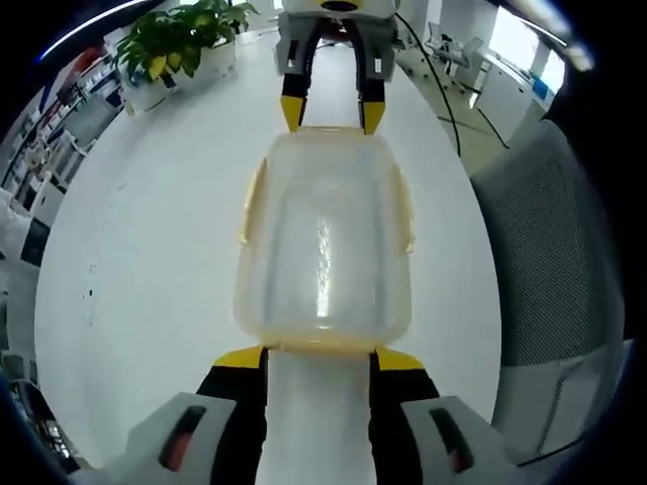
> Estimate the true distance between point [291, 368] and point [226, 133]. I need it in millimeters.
It comes to 353 mm.
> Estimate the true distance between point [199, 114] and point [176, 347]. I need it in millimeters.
It comes to 444 mm.
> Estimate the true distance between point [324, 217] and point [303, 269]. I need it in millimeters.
It comes to 50 mm.
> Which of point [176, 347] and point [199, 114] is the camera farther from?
Point [199, 114] is the farther one.
